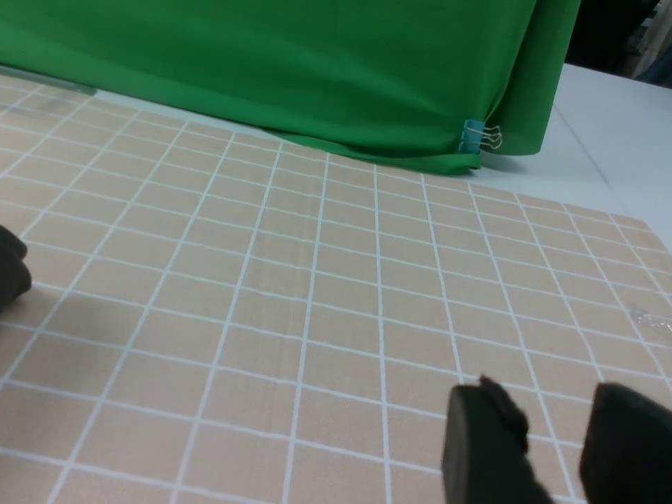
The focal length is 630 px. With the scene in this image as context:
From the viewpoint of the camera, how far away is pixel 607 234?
1.774 ft

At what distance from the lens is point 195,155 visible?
510 millimetres

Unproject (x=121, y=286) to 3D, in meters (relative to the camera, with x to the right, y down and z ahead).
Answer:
(-0.124, 0.020, 0.359)

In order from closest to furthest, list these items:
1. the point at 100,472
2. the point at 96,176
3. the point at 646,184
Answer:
the point at 100,472 < the point at 96,176 < the point at 646,184

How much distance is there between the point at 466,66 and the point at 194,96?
0.239 metres

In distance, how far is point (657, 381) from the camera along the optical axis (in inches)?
15.40

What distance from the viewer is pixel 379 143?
1.914 ft

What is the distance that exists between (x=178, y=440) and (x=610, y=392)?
0.691ft

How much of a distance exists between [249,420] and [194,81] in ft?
1.185

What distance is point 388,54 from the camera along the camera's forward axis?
21.22 inches

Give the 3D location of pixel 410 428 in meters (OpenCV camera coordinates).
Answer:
(0.036, 0.087, 0.315)

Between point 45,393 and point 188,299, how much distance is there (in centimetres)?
9.8

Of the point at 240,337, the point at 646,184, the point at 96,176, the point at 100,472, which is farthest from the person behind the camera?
the point at 646,184

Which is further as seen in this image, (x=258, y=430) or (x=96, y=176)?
(x=96, y=176)

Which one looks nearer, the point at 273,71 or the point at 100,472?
the point at 100,472

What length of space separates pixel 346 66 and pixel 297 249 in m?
0.201

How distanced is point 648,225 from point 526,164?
0.399 ft

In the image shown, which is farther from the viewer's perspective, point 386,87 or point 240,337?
point 386,87

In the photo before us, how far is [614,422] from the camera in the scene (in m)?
0.117

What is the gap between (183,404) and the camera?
29.8 centimetres

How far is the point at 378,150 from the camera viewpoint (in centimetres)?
58.7

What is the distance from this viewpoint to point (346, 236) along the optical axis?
1.487 ft

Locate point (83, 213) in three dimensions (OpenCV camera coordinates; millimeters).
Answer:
(-166, -25, 410)
